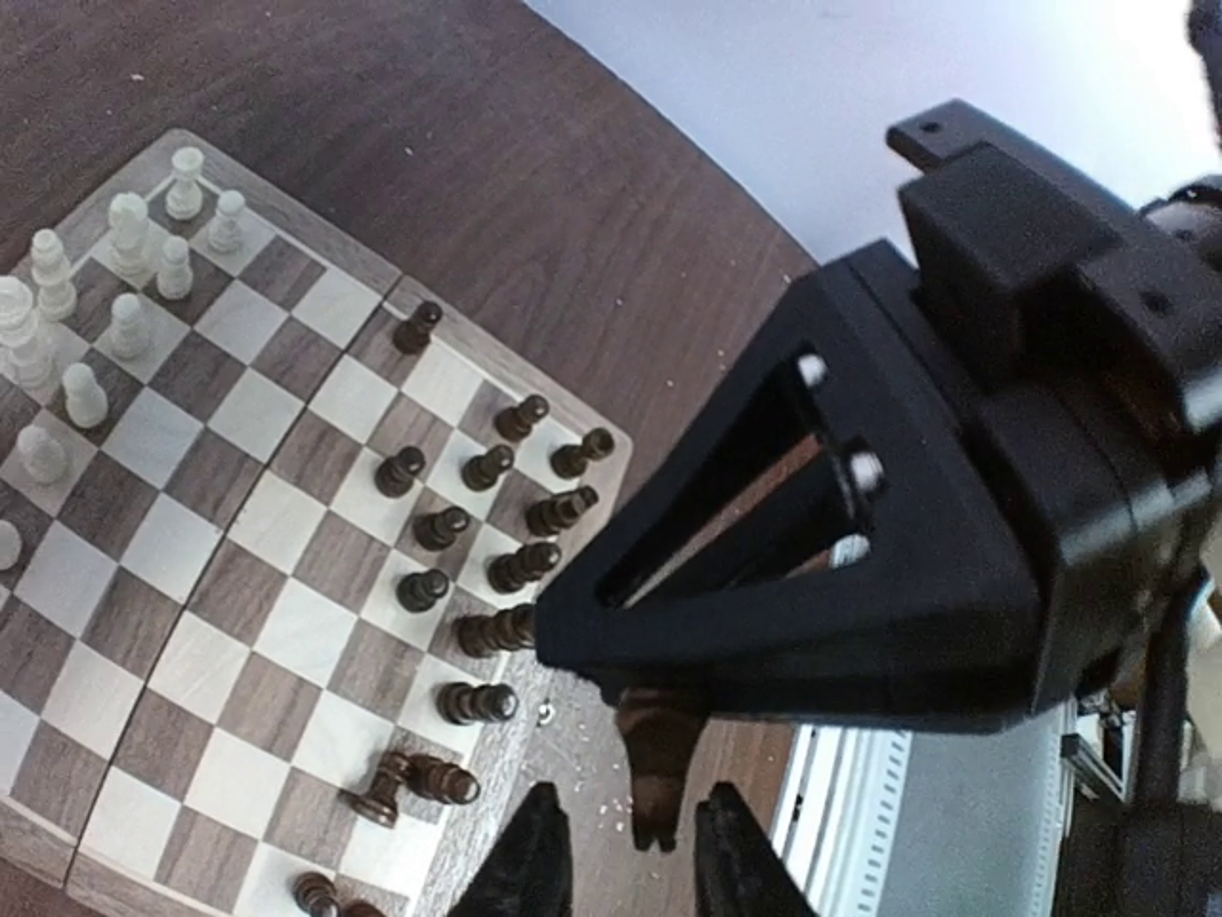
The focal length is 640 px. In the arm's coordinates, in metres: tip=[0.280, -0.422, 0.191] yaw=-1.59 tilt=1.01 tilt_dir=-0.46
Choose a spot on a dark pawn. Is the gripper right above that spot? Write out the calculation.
Dark pawn: pixel (413, 333)
Going straight down, the gripper lands at: (636, 810)
Offset right in the picture ~ -0.022 m
Offset up in the picture ~ 0.173 m
Picture right, in the arm's axes = (cos(yaw), sin(yaw)) = (cos(-1.59), sin(-1.59)) = (-0.019, -1.000)
Picture up, in the arm's axes = (-sin(yaw), cos(yaw)) = (1.000, -0.019)
Move = offset right * picture right + offset up * picture up = -0.022 * (-0.019, -1.000) + 0.173 * (1.000, -0.019) = (0.173, 0.019) m
Target = tip + move = (0.280, -0.422) + (0.173, 0.019) = (0.453, -0.403) m
Distance to move = sqrt(0.173**2 + 0.019**2) = 0.174 m
Lined up (within 0.02 m)? 0.174 >= 0.02, so no
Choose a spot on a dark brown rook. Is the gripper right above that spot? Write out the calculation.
Dark brown rook: pixel (516, 421)
Going straight down, the gripper lands at: (636, 810)
Offset right in the picture ~ 0.032 m (measured parallel to the ground, though from here the point appears left of the landing spot)
Offset up in the picture ~ 0.149 m
Picture right, in the arm's axes = (cos(yaw), sin(yaw)) = (cos(-1.59), sin(-1.59)) = (-0.019, -1.000)
Picture up, in the arm's axes = (-sin(yaw), cos(yaw)) = (1.000, -0.019)
Move = offset right * picture right + offset up * picture up = 0.032 * (-0.019, -1.000) + 0.149 * (1.000, -0.019) = (0.148, -0.035) m
Target = tip + move = (0.280, -0.422) + (0.148, -0.035) = (0.428, -0.457) m
Distance to move = sqrt(0.148**2 + (-0.035)**2) = 0.152 m
Lined up (within 0.02 m)? 0.152 >= 0.02, so no
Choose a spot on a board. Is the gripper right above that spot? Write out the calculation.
Board: pixel (214, 667)
Going straight down, the gripper lands at: (636, 810)
Offset right in the picture ~ -0.071 m
Offset up in the picture ~ 0.027 m
Picture right, in the arm's axes = (cos(yaw), sin(yaw)) = (cos(-1.59), sin(-1.59)) = (-0.019, -1.000)
Picture up, in the arm's axes = (-sin(yaw), cos(yaw)) = (1.000, -0.019)
Move = offset right * picture right + offset up * picture up = -0.071 * (-0.019, -1.000) + 0.027 * (1.000, -0.019) = (0.028, 0.070) m
Target = tip + move = (0.280, -0.422) + (0.028, 0.070) = (0.308, -0.352) m
Distance to move = sqrt(0.028**2 + 0.070**2) = 0.075 m
Lined up (within 0.02 m)? 0.075 >= 0.02, so no
